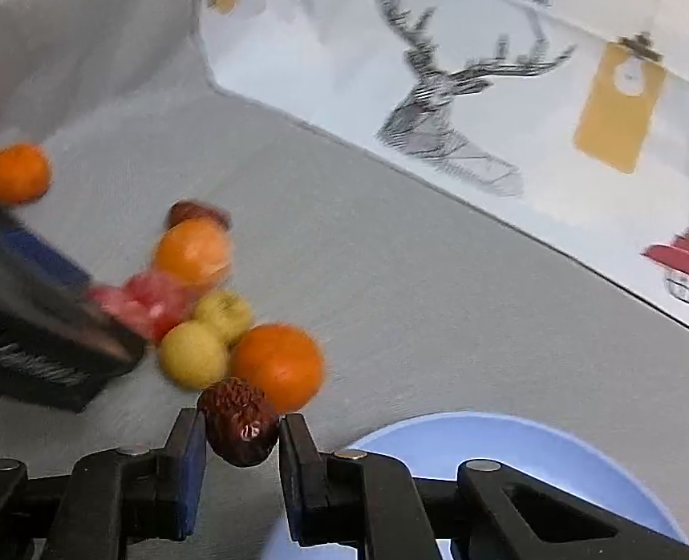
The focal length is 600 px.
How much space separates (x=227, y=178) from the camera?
370 millimetres

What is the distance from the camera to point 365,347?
0.293 metres

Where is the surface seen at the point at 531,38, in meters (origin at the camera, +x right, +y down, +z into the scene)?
(0.175, -0.214, 0.495)

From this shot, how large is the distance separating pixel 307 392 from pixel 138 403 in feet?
0.225

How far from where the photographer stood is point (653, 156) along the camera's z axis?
0.468 metres

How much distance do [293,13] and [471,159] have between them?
0.227 meters

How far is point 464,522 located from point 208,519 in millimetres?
139

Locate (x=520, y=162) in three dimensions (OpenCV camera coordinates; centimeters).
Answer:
(14.8, -9.6, 48.1)

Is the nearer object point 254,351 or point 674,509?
point 254,351

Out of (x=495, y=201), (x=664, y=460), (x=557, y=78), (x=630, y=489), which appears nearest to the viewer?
(x=630, y=489)

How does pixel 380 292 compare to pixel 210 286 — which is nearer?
pixel 210 286

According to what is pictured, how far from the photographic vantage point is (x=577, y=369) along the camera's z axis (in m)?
0.327

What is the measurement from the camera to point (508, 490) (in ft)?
0.298

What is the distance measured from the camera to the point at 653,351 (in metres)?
0.362

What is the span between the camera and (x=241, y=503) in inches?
8.28

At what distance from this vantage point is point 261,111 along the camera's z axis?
45.4cm

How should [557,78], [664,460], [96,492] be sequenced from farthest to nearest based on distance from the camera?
[557,78], [664,460], [96,492]

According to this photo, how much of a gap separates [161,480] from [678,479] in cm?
29.5

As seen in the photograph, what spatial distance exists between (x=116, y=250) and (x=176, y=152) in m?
0.109

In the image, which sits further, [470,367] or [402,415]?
[470,367]

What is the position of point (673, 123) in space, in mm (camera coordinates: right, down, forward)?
(297, -136, 464)

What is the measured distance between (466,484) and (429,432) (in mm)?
141

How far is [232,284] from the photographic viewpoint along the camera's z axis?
11.77 inches
